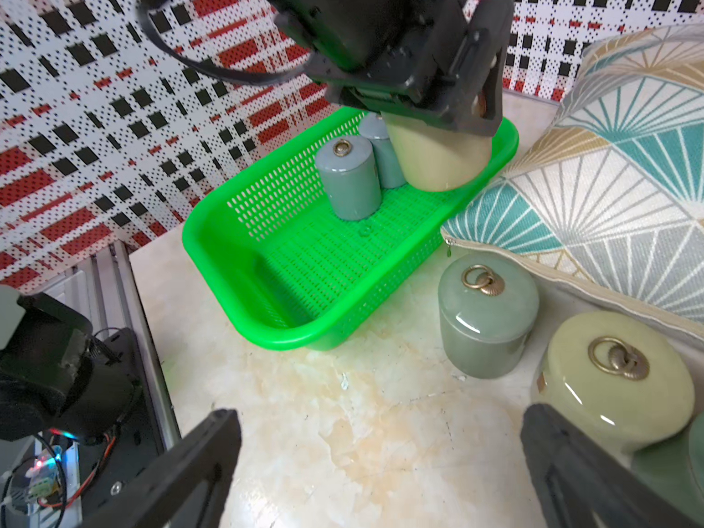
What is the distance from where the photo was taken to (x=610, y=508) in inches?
2.22

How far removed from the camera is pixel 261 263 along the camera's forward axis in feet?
1.467

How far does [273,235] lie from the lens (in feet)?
1.525

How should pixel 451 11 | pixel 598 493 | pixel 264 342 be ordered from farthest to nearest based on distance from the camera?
1. pixel 264 342
2. pixel 451 11
3. pixel 598 493

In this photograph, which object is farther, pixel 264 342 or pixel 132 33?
pixel 132 33

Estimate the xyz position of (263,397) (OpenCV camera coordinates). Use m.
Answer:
(-0.092, 0.131, 0.334)

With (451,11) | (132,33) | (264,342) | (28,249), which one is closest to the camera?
(451,11)

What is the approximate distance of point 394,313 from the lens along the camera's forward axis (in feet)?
1.159

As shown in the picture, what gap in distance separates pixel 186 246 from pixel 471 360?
1.032ft

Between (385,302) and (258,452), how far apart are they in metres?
0.190

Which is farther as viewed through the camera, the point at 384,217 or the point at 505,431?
the point at 384,217

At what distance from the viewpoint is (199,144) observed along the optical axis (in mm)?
553

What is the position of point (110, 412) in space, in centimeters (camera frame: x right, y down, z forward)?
(-23.6, 13.6, 32.3)

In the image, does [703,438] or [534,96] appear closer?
[703,438]

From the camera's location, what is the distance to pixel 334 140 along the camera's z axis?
0.423 m

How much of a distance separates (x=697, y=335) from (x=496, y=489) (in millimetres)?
179

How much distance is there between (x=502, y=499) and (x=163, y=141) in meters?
0.622

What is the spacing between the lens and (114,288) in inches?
19.06

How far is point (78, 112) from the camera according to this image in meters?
0.441

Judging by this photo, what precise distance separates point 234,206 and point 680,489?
0.467 metres

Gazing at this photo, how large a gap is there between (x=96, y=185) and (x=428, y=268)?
0.512 metres

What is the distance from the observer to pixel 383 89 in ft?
0.541

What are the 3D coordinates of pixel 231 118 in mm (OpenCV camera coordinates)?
(-215, -247, 567)
